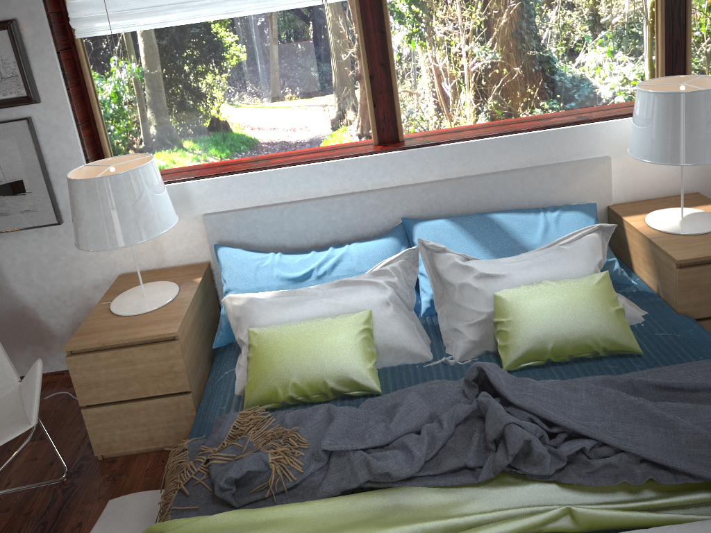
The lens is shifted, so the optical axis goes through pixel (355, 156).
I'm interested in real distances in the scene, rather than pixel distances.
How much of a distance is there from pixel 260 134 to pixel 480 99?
1.05 metres

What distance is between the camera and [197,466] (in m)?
1.81

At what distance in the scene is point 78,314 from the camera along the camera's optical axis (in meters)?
2.90

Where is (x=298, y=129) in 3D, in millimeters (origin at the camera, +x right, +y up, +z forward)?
(-268, 127, 2839)

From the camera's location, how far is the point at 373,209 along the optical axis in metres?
2.77

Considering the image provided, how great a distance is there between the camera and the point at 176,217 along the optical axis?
97.6 inches

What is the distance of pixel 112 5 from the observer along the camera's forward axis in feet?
8.59

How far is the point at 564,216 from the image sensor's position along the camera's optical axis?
265cm

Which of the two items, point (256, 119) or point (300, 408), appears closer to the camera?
point (300, 408)

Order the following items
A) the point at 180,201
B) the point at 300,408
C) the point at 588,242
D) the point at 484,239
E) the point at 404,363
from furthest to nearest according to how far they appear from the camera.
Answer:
the point at 180,201 > the point at 484,239 > the point at 588,242 > the point at 404,363 > the point at 300,408

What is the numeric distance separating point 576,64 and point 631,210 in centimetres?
71

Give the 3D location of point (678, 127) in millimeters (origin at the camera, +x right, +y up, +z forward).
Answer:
(1207, 110, 2268)

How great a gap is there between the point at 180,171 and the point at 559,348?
5.99ft

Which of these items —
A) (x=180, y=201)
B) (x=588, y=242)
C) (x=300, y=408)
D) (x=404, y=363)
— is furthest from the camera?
(x=180, y=201)

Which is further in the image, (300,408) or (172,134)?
(172,134)

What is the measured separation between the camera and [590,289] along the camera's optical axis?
2.14 metres

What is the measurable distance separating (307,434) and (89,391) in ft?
3.26

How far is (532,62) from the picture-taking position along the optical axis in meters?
2.79

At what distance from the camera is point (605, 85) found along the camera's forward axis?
2831mm

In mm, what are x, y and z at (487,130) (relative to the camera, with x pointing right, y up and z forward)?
(614, 120, 2810)

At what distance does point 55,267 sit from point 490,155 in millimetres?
2083

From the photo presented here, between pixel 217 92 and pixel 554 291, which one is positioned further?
pixel 217 92

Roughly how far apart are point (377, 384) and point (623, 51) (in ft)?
6.12
